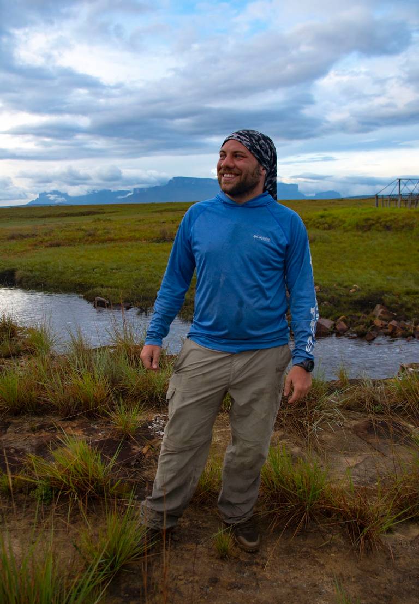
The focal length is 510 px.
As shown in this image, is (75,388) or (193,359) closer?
(193,359)

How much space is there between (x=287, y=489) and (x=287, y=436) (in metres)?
1.56

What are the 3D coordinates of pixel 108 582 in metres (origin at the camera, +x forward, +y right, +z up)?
(2.52, -0.50, -1.38)

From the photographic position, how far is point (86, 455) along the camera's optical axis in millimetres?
3564

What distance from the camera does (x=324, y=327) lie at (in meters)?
12.8

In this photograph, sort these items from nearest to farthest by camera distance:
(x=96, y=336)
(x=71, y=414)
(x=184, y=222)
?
(x=184, y=222), (x=71, y=414), (x=96, y=336)

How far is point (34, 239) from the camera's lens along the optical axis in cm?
3516

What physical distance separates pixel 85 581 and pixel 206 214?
82.6 inches

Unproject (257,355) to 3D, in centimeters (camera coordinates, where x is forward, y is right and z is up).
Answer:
(307, 29, -32)

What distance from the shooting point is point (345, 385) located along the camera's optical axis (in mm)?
6371

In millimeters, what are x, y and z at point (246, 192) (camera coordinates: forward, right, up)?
(3068, 221, 657)

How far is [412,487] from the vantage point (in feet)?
11.6

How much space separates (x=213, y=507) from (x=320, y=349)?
8.08m

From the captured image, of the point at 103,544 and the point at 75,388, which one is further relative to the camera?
the point at 75,388

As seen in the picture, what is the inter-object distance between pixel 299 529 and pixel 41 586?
5.93 ft

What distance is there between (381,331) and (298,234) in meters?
10.6

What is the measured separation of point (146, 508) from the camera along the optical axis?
3123 mm

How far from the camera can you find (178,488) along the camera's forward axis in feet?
10.2

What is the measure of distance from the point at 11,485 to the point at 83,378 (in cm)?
253

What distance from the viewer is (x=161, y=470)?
3.10 meters

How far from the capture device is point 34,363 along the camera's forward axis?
19.8 ft

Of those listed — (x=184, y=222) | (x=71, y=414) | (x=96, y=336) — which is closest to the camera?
(x=184, y=222)

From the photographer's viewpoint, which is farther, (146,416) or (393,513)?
(146,416)
